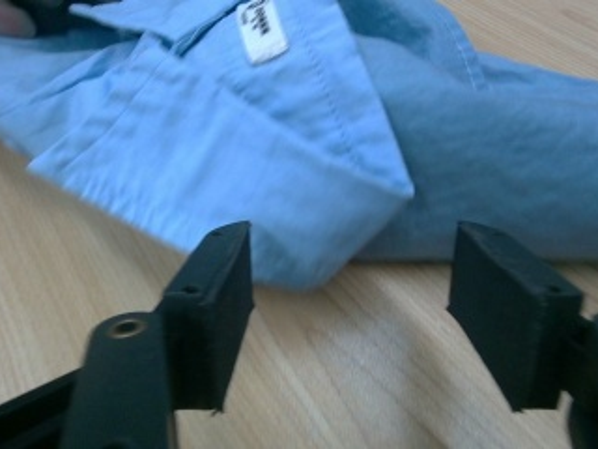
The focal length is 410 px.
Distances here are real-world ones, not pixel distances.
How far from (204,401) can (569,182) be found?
117 millimetres

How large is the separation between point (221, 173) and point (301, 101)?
1.21 inches

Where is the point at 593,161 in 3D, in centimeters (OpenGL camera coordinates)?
(8.8, 1.9, -11.7)

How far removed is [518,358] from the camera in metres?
0.07

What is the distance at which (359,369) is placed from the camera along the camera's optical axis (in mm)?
124

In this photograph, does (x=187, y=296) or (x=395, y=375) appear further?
(x=395, y=375)

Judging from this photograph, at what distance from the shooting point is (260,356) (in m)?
0.13

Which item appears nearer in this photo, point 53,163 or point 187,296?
point 187,296

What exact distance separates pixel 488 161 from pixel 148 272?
0.387ft

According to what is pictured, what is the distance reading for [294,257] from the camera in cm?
11.2

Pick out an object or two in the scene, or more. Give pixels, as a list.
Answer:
- small white label [264,36]

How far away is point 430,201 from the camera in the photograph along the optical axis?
4.23 inches

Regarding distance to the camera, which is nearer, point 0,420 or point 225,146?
point 0,420

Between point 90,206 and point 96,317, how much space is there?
50mm

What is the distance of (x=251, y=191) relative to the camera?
0.376 feet

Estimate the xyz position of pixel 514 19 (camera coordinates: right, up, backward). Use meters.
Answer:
(0.120, 0.113, -0.218)

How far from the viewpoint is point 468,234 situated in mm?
88

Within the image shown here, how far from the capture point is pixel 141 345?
0.06 meters
